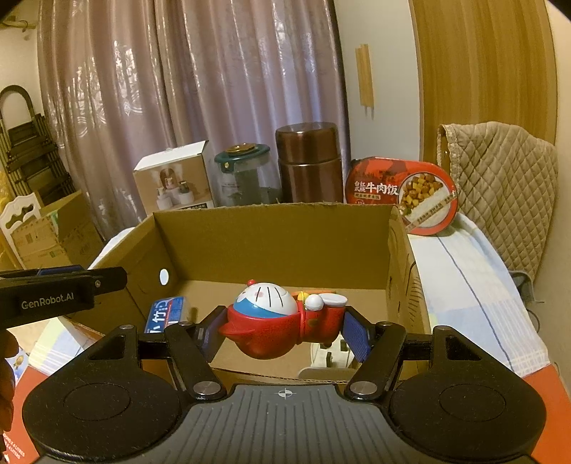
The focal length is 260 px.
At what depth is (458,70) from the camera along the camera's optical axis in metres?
0.377

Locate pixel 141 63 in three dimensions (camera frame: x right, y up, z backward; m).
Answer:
(-0.755, 0.970, -1.012)

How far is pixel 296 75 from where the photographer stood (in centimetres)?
106.1

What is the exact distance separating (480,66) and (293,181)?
0.507 m

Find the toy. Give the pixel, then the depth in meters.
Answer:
[275,321], 0.118 meters

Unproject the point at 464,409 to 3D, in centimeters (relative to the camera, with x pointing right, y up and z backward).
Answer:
(4.1, -3.7, -4.2)

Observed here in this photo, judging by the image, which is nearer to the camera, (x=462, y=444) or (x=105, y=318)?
(x=462, y=444)

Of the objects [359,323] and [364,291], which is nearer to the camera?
[359,323]

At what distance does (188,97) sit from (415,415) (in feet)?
4.656

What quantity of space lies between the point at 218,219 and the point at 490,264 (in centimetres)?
42.7

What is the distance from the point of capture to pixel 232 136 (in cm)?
128.9

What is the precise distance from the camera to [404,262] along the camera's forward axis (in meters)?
0.210

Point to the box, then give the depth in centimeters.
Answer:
[271,236], 33.4 centimeters

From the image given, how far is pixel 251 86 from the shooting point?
110.6cm

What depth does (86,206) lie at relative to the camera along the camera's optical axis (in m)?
0.958

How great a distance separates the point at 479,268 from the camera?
0.340 meters

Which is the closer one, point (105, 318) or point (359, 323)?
point (359, 323)

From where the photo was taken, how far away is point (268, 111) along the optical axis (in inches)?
46.51

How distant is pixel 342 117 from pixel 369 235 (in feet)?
3.553
